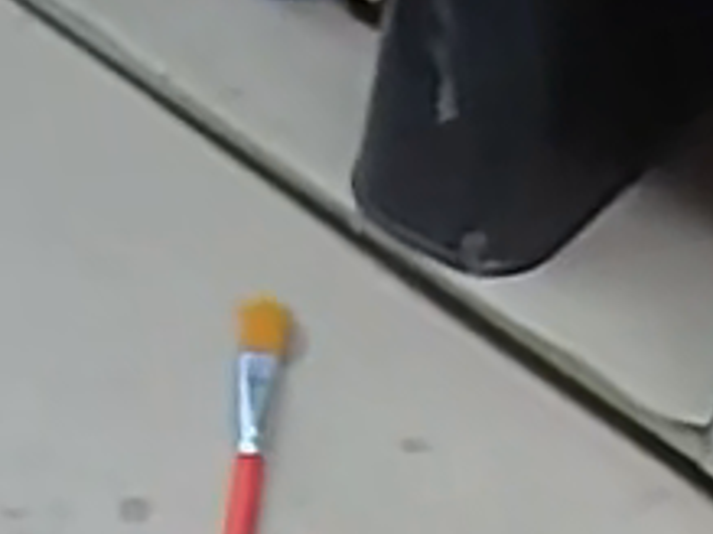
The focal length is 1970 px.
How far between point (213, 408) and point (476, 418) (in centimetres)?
7.0

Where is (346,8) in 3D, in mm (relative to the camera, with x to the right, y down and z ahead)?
(-3, -79, 608)

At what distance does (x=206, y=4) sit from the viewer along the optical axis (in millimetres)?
603

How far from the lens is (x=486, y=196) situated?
1.672 ft

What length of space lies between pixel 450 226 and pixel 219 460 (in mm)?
86

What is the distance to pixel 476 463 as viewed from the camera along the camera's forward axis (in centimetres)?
51.7

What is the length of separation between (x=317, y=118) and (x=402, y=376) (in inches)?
3.68

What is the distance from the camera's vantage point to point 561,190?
512 millimetres

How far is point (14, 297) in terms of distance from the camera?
1.819 feet

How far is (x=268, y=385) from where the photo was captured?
1.722 feet

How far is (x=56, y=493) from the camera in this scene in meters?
0.509

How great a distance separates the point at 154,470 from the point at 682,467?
0.136 meters

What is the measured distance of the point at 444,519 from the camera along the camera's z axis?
19.85 inches

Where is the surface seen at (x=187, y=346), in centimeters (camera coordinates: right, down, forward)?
(-4.6, 2.2, 53.4)

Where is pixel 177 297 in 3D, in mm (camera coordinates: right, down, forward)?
(-49, 9, 546)

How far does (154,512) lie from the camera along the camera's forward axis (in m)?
0.509
